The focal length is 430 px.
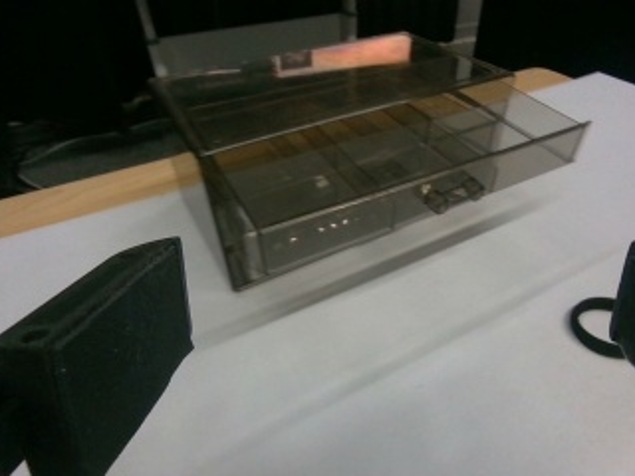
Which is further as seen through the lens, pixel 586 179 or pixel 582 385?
pixel 586 179

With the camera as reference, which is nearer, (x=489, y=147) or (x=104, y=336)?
(x=104, y=336)

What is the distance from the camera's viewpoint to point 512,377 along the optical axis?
23.7 centimetres

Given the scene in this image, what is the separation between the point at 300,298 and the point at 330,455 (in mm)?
105

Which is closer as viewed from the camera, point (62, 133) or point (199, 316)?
point (199, 316)

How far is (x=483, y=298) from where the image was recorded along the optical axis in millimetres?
281

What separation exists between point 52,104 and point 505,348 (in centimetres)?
184.9

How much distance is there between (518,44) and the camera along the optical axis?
1242 millimetres

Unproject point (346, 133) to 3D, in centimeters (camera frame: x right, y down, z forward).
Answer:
(1.8, -6.5, 26.8)

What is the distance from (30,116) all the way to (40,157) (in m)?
0.166

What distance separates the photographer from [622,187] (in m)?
0.367

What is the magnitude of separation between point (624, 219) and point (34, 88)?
1871mm

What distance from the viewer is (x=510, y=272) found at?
0.297 meters

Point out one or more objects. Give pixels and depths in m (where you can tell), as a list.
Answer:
- box [366,157]: 0.282 m
- ring [592,326]

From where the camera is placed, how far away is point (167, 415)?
0.237 metres

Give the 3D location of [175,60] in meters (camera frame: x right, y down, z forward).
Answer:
(-0.501, -0.634, 1.587)

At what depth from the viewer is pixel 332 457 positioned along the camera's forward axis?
21.3 centimetres

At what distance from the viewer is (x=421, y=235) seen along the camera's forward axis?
1.093ft
